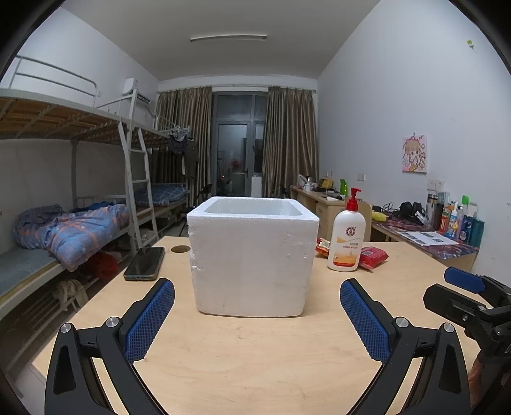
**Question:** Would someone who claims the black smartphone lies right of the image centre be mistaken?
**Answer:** Yes.

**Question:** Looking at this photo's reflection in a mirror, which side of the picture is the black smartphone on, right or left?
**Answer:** Right.

